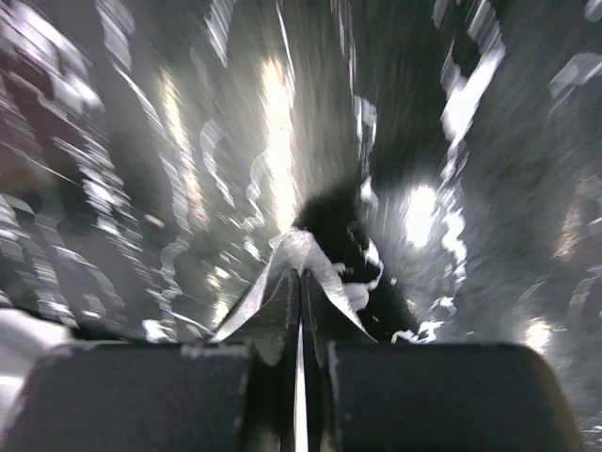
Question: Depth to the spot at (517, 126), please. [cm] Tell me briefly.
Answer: Around 13.4 cm.

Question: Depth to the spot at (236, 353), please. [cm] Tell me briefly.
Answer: Around 4.0 cm.

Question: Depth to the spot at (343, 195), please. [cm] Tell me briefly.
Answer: Around 16.7 cm.

